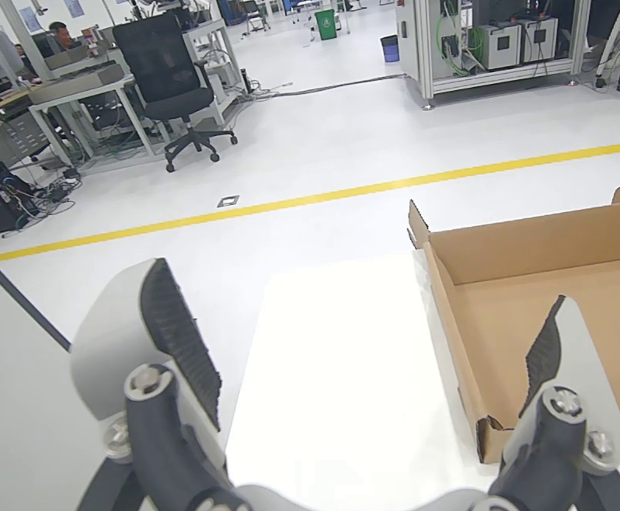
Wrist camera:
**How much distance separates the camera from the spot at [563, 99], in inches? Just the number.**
99.8

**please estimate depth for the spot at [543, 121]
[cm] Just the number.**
234.2

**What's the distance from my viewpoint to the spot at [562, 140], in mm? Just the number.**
2108

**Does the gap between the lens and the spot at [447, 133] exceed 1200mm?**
yes

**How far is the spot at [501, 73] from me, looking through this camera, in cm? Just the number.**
279.5

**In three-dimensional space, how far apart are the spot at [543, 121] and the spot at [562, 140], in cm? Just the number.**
30.7

